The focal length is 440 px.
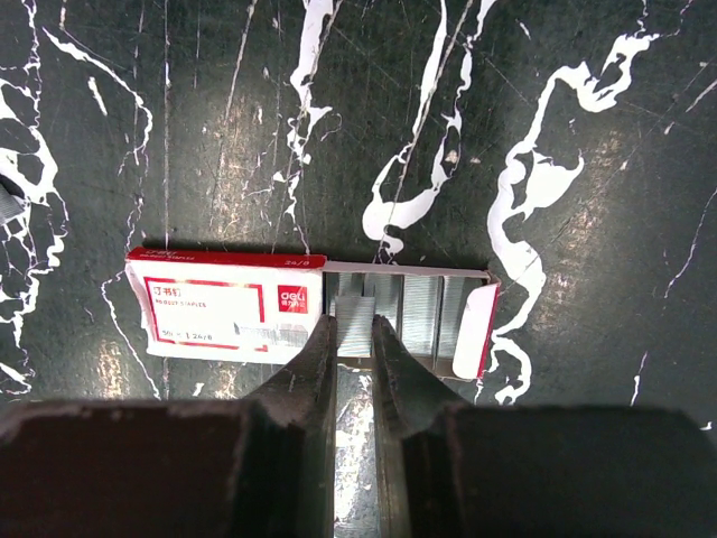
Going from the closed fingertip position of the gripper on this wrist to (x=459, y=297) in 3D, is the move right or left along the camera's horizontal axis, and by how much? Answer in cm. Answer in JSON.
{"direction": "right", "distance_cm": 3.5}

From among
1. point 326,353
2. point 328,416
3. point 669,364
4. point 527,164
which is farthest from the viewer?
point 669,364

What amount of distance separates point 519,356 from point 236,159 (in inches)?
4.75

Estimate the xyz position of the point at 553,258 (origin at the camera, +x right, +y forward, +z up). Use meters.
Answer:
(0.063, 0.145, 0.005)

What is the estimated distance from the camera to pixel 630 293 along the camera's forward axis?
14.7 centimetres

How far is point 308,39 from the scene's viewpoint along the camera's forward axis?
0.124 meters

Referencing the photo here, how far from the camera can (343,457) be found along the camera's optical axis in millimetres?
190

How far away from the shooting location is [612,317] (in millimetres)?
151

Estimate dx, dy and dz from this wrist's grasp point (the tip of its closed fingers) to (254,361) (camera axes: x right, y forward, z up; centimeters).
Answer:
(-3.7, 1.0, -1.2)

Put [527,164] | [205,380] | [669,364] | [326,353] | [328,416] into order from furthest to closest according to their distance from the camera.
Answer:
[205,380] > [669,364] > [527,164] > [326,353] > [328,416]

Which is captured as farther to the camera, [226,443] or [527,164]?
[527,164]

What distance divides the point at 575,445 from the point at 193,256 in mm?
140

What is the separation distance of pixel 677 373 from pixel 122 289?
0.683 ft

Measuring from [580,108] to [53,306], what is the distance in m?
0.200

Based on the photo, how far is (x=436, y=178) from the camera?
137 millimetres

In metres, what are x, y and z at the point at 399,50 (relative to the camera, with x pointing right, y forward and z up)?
(0.010, 0.123, 0.063)

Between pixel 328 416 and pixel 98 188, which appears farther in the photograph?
pixel 98 188

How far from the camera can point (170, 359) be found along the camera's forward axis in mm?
177

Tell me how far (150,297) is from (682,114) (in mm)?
176

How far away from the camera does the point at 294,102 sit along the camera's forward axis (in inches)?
5.18

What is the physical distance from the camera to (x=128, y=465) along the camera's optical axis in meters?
0.031

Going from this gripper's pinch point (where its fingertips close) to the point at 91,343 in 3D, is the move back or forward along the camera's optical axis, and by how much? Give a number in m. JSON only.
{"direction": "forward", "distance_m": 0.028}

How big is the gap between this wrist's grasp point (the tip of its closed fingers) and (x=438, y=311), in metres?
0.029

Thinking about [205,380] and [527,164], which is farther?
[205,380]

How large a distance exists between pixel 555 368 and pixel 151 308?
0.148 meters

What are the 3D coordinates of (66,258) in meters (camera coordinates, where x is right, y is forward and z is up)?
(-0.110, 0.161, 0.006)

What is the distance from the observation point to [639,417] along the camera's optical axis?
0.034 metres
